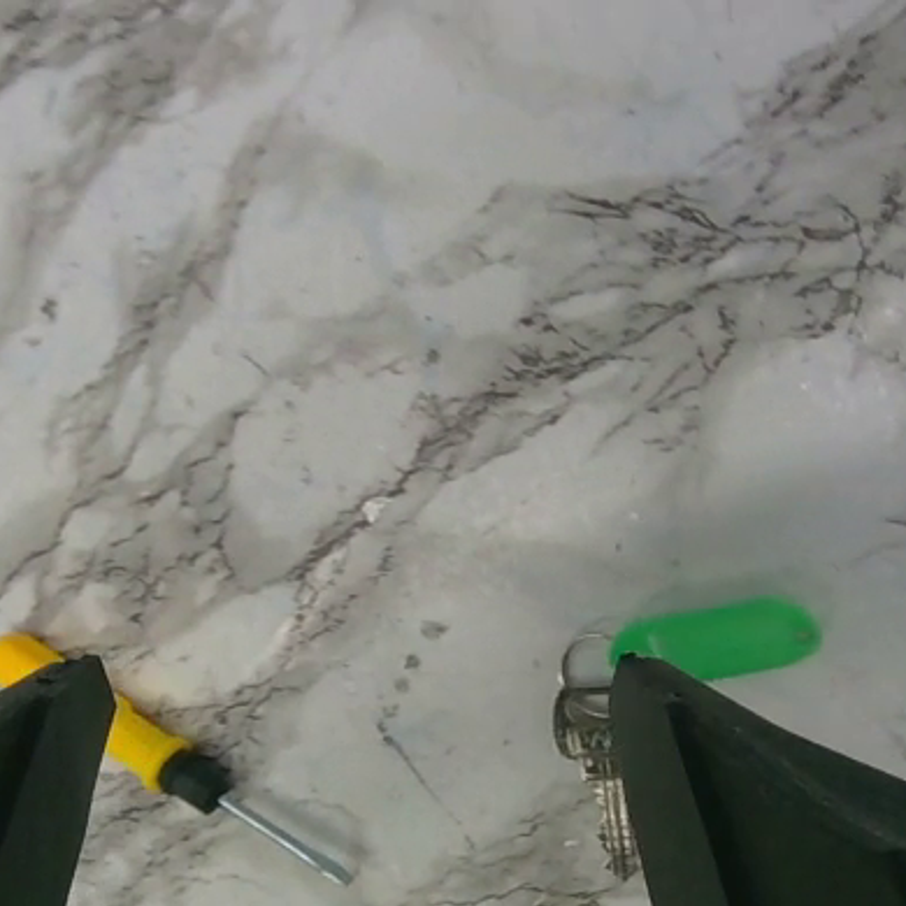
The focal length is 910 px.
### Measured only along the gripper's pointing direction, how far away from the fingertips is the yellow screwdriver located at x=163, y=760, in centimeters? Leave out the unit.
5.4

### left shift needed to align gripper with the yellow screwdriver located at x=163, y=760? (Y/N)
Y

